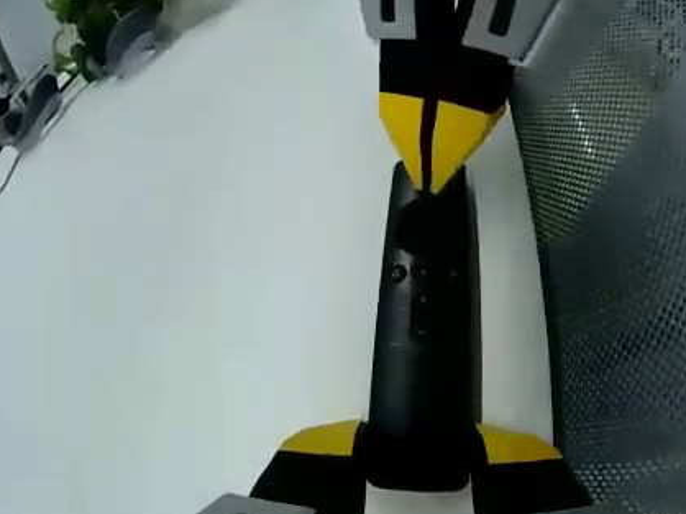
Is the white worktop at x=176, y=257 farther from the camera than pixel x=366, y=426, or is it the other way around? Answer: The white worktop at x=176, y=257
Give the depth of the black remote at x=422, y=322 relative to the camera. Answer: Approx. 12.3 cm
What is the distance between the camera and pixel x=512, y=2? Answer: Approx. 7.6 cm
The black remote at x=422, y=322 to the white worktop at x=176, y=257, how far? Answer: Approx. 14.5 cm
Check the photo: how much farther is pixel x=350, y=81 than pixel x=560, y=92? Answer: Approx. 8.2 cm
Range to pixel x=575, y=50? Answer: Approx. 14.2 cm
